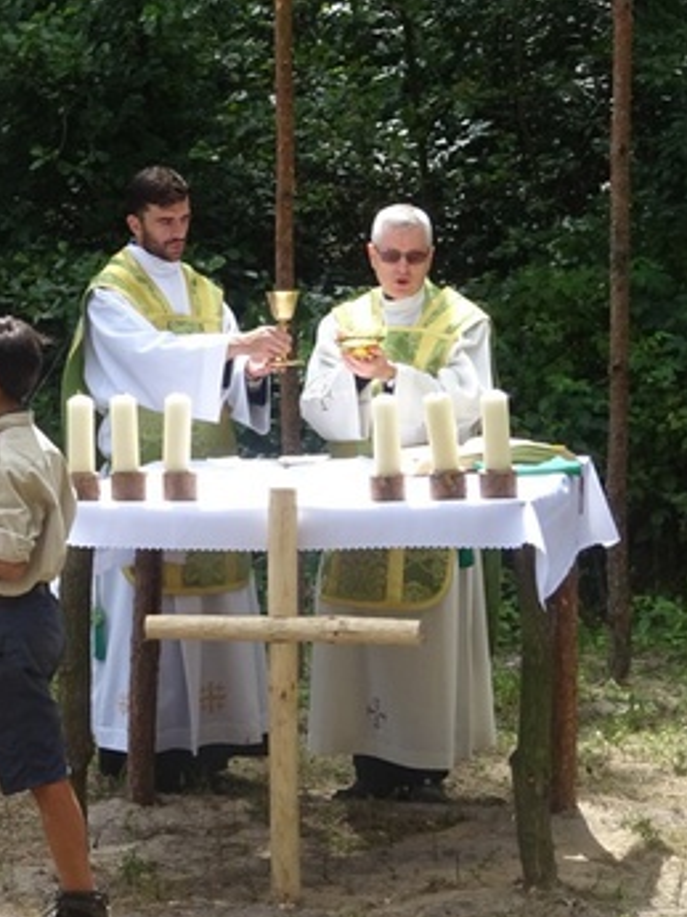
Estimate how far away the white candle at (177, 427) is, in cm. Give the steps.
Edges: (179, 393), (176, 471)
Physical span ~ 22.1 cm
Span in pixels = sqrt((179 - 176)**2 + (471 - 393)**2) = 78 px
Focal length ~ 2380 px
Distance = focal length * physical span / span in pixels = 2380 * 22.1 / 78 = 674.3 cm
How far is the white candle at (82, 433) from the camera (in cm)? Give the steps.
Edges: (81, 394), (80, 472)
Physical span ~ 22.2 cm
Span in pixels = sqrt((81 - 80)**2 + (472 - 394)**2) = 78 px
Distance = focal length * physical span / span in pixels = 2380 * 22.2 / 78 = 677.4 cm
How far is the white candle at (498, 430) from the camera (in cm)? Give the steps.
Edges: (495, 389), (498, 471)
Physical span ~ 22.6 cm
Span in pixels = sqrt((498 - 495)**2 + (471 - 389)**2) = 82 px
Distance = focal length * physical span / span in pixels = 2380 * 22.6 / 82 = 656.0 cm
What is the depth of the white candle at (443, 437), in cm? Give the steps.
Edges: (437, 393), (447, 471)
Physical span ~ 21.6 cm
Span in pixels = sqrt((447 - 437)**2 + (471 - 393)**2) = 79 px
Distance = focal length * physical span / span in pixels = 2380 * 21.6 / 79 = 650.7 cm
